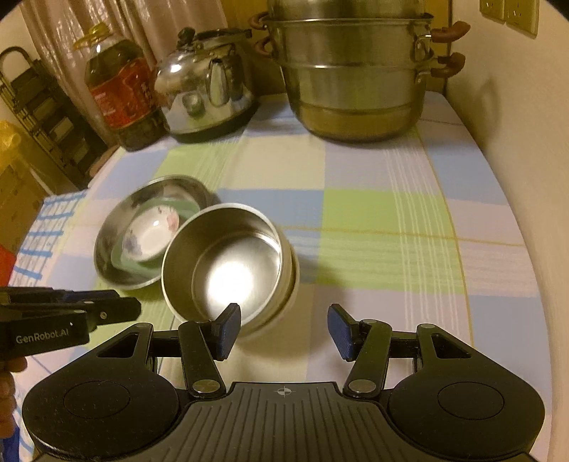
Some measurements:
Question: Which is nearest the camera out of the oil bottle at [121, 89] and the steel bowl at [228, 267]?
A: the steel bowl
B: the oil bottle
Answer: A

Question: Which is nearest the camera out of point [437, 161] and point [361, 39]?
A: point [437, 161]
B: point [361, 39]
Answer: B

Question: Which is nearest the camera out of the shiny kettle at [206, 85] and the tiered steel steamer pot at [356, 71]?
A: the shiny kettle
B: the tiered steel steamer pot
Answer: B

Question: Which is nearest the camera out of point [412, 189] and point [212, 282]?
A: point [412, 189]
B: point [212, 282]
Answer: B

